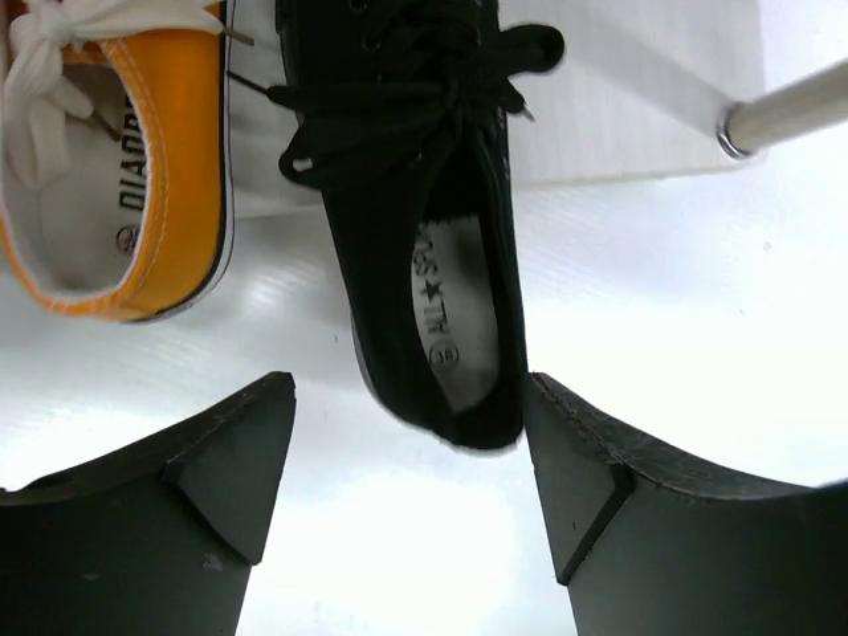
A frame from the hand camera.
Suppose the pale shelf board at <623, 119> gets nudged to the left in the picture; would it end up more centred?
yes

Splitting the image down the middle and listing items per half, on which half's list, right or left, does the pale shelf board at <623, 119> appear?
right

